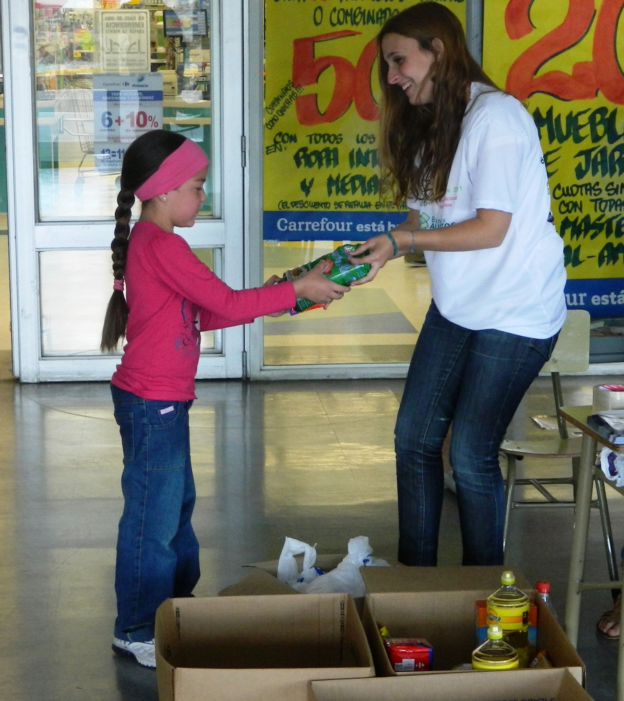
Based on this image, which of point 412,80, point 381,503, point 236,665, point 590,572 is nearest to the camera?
point 236,665

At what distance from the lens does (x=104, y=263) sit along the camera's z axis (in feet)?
34.7

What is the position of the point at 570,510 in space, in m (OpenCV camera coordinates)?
(1.02, 0.63, 7.29)

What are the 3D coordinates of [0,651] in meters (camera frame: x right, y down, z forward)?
(-0.86, 0.83, 5.09)

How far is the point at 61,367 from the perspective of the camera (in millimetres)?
10723

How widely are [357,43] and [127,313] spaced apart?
5817 millimetres

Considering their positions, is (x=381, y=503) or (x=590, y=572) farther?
(x=381, y=503)

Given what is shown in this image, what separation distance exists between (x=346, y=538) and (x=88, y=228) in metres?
4.14

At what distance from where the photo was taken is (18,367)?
10716 mm

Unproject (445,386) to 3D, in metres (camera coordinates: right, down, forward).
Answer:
(0.35, 0.10, 4.90)

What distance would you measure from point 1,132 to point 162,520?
1112 centimetres

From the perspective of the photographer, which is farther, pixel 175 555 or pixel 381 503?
pixel 381 503

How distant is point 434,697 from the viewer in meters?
3.09

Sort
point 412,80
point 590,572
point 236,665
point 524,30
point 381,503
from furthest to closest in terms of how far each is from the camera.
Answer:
point 524,30 > point 381,503 > point 590,572 > point 412,80 > point 236,665

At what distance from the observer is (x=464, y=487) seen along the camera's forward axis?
4.84m

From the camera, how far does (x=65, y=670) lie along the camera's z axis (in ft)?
16.1

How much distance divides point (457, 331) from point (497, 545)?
22.8 inches

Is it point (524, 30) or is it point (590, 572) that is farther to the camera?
point (524, 30)

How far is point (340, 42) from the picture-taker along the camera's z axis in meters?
10.4

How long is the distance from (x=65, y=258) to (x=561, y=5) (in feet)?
10.2

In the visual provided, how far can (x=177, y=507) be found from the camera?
16.0ft

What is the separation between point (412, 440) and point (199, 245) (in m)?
5.69

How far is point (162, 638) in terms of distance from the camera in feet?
11.4
